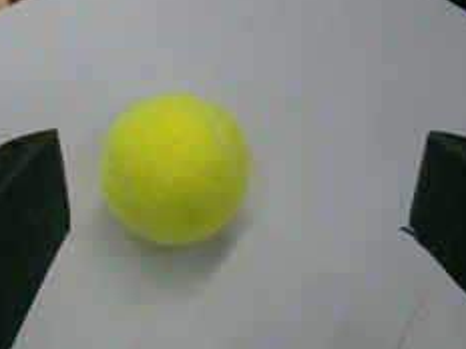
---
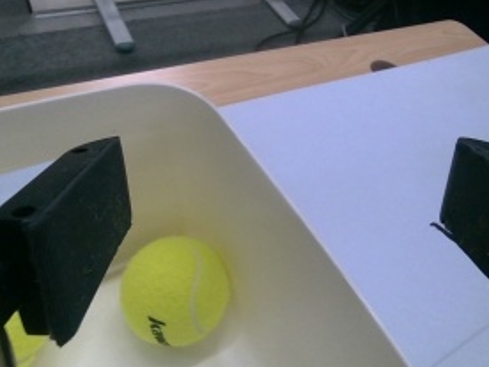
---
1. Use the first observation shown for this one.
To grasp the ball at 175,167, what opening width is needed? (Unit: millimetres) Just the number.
62
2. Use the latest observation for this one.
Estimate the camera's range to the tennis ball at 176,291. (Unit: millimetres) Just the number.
224
